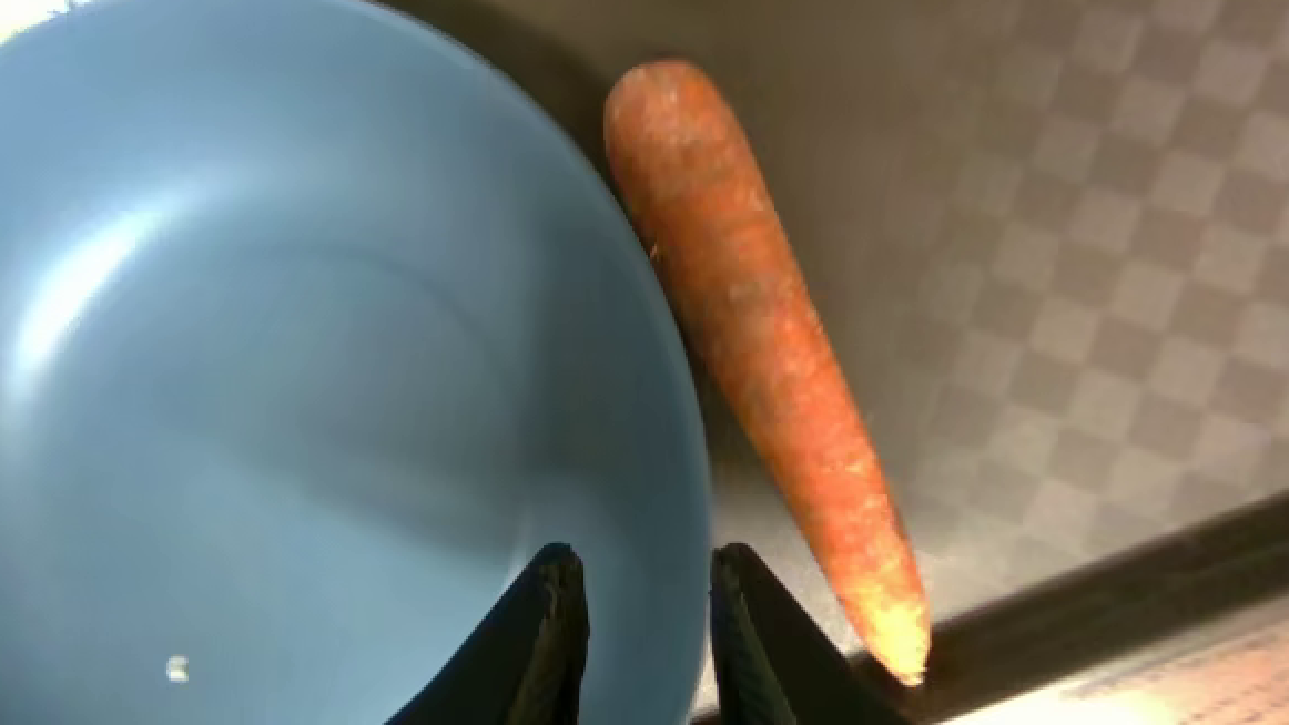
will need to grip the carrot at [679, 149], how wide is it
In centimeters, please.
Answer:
2.2 centimeters
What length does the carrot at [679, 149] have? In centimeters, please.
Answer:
13.1 centimeters
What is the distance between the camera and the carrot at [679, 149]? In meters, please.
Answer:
0.138 meters
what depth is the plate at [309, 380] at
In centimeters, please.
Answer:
14.8 centimeters
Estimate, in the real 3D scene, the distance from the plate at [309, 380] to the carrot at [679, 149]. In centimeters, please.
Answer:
8.9 centimeters
